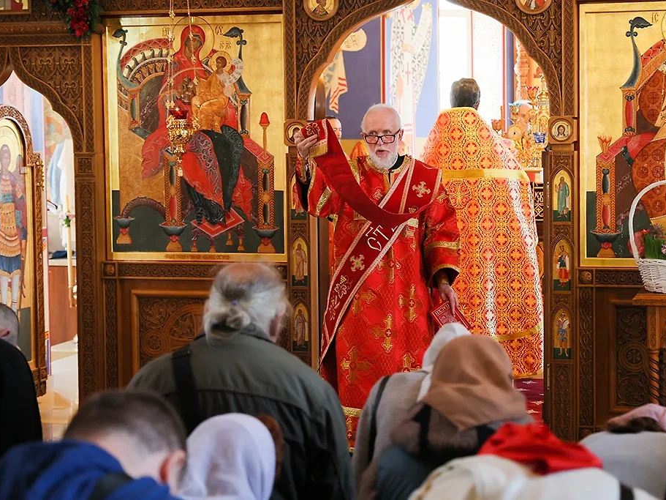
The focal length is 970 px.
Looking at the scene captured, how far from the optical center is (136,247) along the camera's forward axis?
20.2 feet

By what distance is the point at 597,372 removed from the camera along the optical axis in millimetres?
5598

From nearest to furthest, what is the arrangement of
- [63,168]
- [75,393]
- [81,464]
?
[81,464], [75,393], [63,168]

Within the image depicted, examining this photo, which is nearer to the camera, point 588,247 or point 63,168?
point 588,247

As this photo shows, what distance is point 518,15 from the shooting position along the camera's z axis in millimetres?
5541

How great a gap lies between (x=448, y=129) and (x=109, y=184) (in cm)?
231

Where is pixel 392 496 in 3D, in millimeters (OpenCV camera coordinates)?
(145, 595, 2348)

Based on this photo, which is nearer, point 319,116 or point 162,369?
point 162,369

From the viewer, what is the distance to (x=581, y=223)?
18.4 feet

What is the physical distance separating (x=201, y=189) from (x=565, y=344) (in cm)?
239

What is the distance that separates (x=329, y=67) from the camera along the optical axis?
9712 mm

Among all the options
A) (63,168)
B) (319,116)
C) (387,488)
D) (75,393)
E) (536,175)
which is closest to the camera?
(387,488)

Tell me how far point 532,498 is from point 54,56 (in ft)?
17.3

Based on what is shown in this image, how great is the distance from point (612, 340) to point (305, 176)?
2060mm

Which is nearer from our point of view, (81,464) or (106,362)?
(81,464)

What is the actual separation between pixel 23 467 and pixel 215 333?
122 cm

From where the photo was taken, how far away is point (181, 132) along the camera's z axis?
5.48 m

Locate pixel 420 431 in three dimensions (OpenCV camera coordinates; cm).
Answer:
(20, 42, 226)

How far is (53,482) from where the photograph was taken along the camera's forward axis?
1375mm

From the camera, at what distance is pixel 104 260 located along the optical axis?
614 centimetres

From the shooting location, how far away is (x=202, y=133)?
6.05 m

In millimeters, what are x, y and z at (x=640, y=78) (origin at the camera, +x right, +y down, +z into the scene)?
(1755, -978, 5536)

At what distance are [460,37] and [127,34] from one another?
7569 mm
